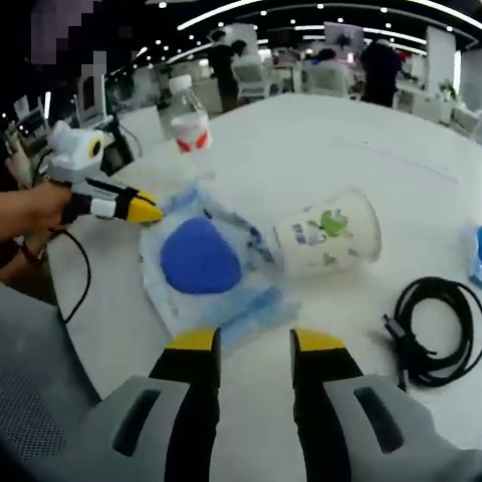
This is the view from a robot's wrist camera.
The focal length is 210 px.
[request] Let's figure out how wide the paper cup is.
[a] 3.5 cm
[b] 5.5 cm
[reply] b
